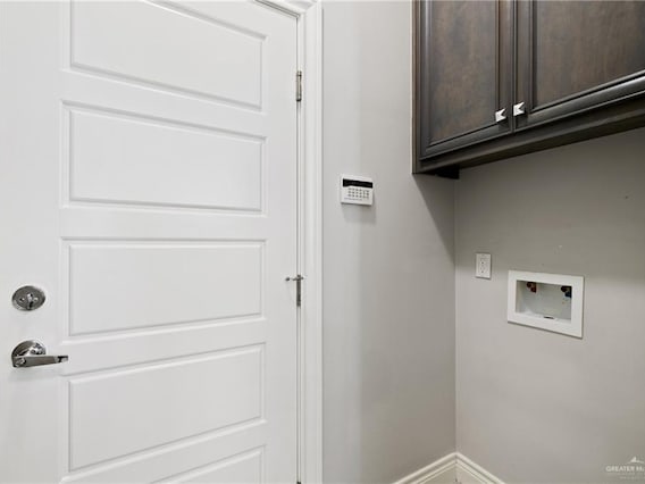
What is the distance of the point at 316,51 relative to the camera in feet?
4.40

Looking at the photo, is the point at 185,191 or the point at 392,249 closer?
the point at 185,191

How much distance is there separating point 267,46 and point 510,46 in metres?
0.87

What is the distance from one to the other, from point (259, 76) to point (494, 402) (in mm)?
1808

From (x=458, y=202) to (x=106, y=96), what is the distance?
1.61m

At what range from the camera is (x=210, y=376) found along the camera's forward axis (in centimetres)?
118

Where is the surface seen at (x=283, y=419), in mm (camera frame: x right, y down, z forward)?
(-157, 704, 1326)

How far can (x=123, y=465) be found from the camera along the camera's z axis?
103 cm

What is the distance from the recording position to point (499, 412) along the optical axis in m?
1.65

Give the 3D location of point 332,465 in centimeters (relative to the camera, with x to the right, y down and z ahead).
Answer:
(4, 93, 141)

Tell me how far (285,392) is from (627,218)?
1.40 metres

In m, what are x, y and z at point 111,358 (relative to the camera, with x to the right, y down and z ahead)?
(-0.65, 0.36, 1.01)

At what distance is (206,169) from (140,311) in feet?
1.70

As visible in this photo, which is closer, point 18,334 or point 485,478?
point 18,334

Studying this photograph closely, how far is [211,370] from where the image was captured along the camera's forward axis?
1182 millimetres

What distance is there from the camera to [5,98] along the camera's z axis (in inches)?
33.9

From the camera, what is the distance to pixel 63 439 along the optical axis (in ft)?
3.10

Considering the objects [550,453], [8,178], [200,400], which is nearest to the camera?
[8,178]

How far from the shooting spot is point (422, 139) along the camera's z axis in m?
1.58

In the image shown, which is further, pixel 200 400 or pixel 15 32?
pixel 200 400

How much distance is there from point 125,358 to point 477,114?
153 centimetres

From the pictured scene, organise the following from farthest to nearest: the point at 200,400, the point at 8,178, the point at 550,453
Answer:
the point at 550,453 → the point at 200,400 → the point at 8,178

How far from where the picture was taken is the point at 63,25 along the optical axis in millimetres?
934
